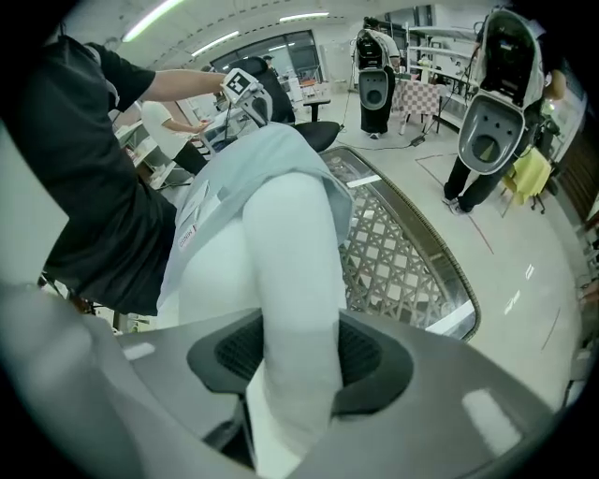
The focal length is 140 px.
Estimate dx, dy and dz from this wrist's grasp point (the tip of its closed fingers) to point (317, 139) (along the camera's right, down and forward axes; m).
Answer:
(0.142, -0.788, 0.788)

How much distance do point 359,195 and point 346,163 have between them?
146 mm

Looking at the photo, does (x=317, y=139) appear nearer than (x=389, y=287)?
No

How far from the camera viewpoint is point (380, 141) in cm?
149.6

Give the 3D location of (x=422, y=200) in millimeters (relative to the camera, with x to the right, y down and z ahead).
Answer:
(1061, -347, 963)

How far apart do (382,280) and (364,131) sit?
2.430 metres

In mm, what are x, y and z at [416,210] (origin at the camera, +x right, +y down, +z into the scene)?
(259, -66, 254)

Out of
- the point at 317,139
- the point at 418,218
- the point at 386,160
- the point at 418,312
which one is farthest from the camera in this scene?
the point at 386,160

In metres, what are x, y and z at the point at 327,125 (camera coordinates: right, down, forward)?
(0.234, -0.962, 0.977)

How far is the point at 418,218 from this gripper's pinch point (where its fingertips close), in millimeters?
319

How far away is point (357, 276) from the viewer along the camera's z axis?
0.247m

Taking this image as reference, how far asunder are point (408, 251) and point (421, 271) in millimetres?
47

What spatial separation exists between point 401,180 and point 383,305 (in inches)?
55.85

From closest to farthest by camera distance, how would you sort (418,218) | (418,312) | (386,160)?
(418,312) < (418,218) < (386,160)

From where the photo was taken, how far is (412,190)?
103.7 cm

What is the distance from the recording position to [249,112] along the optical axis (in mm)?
338

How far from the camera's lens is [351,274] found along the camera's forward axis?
0.252m

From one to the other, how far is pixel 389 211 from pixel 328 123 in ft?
3.908

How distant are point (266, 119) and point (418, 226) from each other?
0.531 m

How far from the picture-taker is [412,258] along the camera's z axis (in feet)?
0.754

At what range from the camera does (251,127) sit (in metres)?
1.251

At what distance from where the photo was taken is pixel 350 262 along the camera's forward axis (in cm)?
26.5

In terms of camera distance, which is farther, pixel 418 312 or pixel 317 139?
pixel 317 139

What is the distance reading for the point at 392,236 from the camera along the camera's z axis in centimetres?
26.3

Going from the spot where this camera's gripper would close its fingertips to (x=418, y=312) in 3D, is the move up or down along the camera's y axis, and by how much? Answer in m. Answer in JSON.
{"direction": "down", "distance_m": 0.070}
